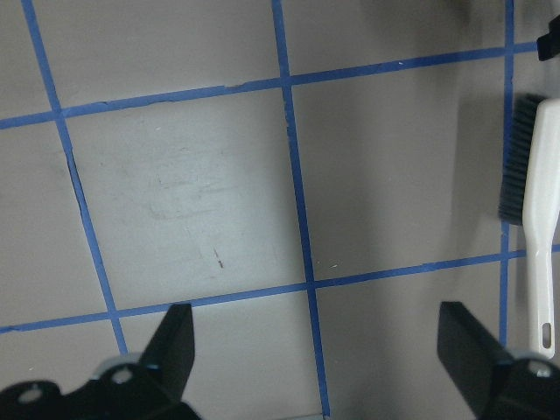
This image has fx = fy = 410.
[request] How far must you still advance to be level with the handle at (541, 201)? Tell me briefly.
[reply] The handle at (541, 201): 10.8 in.
